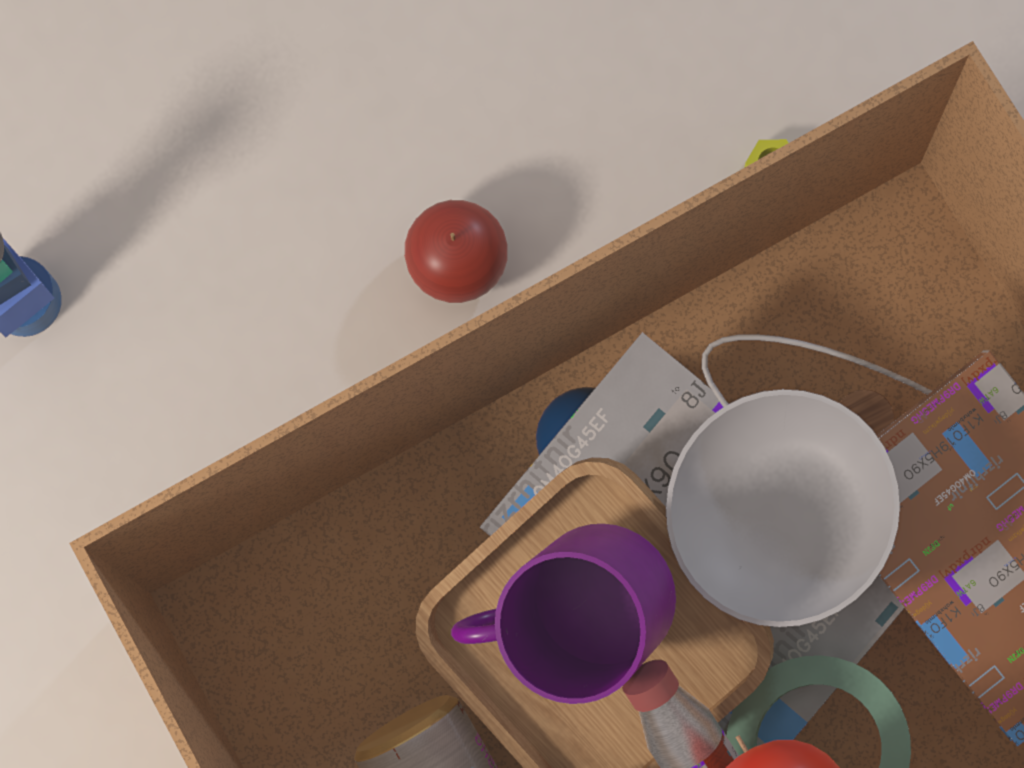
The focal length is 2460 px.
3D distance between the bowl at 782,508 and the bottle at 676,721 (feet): 0.5
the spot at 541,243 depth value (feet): 5.4
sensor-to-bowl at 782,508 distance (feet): 4.8
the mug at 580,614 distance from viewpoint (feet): 4.8
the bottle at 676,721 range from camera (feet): 4.6
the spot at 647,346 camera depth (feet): 5.1
